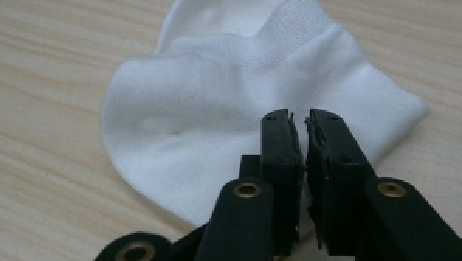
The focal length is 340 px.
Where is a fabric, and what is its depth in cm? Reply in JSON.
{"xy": [255, 56], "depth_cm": 11.4}
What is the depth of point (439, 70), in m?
0.140
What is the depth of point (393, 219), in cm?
6.1
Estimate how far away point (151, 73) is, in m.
0.095
